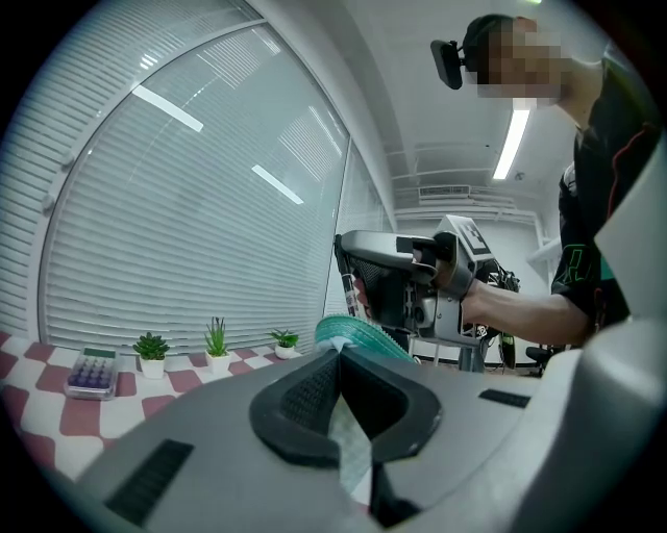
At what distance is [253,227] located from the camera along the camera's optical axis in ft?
1.70

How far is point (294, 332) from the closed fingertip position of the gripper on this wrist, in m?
0.69

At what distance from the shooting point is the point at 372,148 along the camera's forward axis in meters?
1.62

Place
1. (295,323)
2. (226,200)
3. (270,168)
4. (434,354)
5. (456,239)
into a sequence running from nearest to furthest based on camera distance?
(456,239)
(226,200)
(270,168)
(295,323)
(434,354)

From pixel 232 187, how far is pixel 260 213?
13.4cm

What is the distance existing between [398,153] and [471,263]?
9.352 feet

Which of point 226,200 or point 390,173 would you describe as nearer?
point 226,200

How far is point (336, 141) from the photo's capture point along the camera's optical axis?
0.96 m

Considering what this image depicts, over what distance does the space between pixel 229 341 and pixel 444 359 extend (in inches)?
125.70

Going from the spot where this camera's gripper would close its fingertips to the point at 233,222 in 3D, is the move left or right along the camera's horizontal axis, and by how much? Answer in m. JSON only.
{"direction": "left", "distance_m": 0.340}

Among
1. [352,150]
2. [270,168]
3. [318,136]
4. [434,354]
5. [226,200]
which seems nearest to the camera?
[226,200]

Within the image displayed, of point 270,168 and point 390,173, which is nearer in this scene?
point 270,168

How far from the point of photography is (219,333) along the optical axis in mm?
305

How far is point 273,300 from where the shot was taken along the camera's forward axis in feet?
1.98

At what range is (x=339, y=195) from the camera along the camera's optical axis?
1.02 m

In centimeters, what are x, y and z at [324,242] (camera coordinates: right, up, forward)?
(-6.5, 15.0, 89.7)

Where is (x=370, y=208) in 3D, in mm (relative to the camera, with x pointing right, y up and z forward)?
(376, 648, 1632)

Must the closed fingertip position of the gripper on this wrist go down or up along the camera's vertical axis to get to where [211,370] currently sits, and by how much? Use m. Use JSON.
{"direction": "down", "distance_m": 0.188}

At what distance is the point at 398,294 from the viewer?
7.45 inches

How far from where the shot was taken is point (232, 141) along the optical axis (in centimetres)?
39.3

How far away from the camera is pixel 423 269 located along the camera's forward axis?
0.492 feet

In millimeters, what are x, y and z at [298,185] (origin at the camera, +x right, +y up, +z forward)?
(-180, 396, 696)

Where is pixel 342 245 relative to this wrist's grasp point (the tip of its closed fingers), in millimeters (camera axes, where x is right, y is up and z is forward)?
(-1, 77, 54)

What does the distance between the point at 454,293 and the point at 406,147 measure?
2.83 metres

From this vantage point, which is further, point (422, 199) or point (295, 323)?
point (422, 199)

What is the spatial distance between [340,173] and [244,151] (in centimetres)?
73.7

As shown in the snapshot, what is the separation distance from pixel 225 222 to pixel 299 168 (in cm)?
46.7
